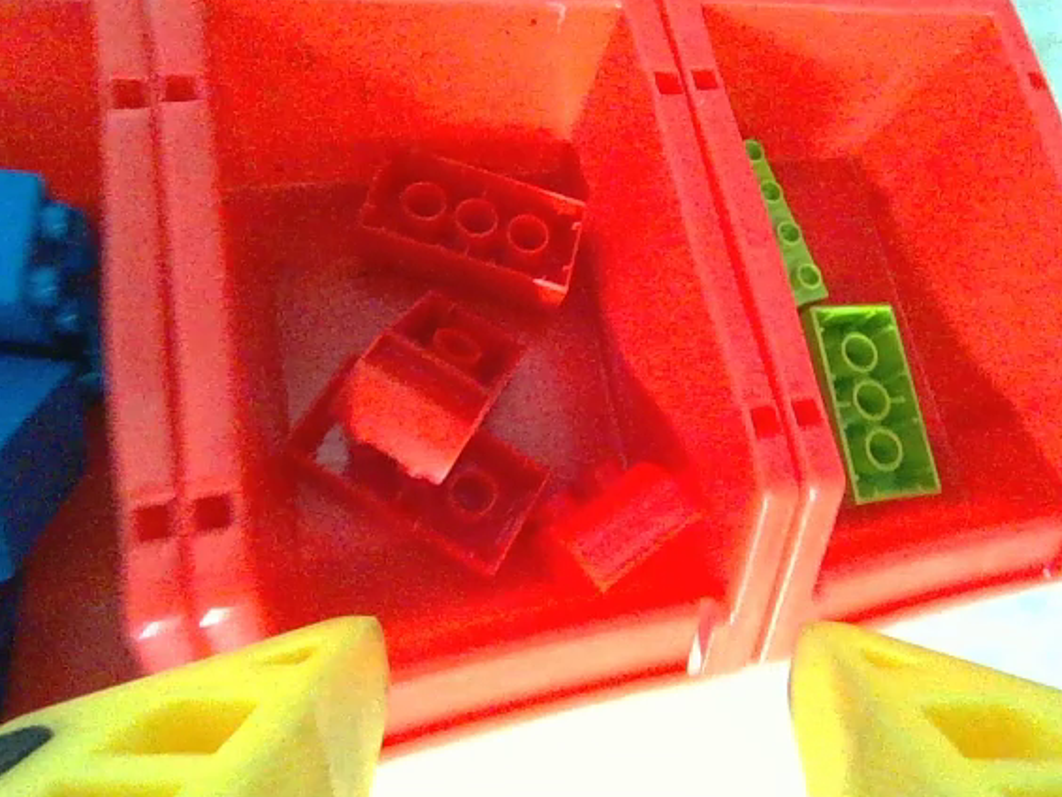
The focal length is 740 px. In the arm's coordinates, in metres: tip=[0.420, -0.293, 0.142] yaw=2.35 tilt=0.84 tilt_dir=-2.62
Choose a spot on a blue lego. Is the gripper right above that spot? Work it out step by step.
Blue lego: at (44, 257)
Spot straight below the gripper: (488, 656)
Error right in the image ≈ -0.107 m
Error up in the image ≈ 0.083 m
Image right, in the arm's axes = (cos(yaw), sin(yaw)) = (cos(2.35), sin(2.35)) = (-0.703, 0.711)
Image up, in the arm's axes = (-sin(yaw), cos(yaw)) = (-0.711, -0.703)
Move = error right · image right + error up · image up = -0.107 · (-0.703, 0.711) + 0.083 · (-0.711, -0.703) = (0.016, -0.134) m
New position = tip + move = (0.420, -0.293) + (0.016, -0.134) = (0.436, -0.427) m
Distance to move = √(0.016² + (-0.134)²) = 0.135 m
Lined up (within 0.02 m)? 0.135 ≥ 0.02, so no
